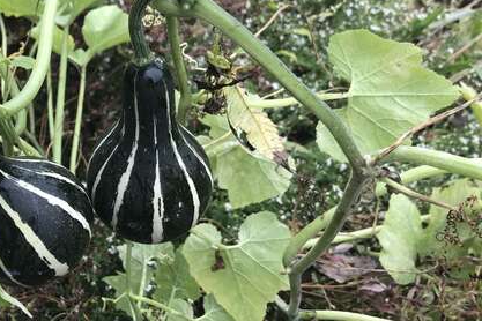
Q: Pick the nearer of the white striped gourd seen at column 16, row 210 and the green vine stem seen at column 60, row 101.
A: The white striped gourd.
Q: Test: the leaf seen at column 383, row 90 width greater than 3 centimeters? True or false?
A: True.
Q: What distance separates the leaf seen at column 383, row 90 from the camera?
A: 62.2 centimeters.
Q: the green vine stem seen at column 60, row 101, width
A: 0.5 centimeters.
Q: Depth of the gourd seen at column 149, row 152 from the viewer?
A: 55.6 centimeters.
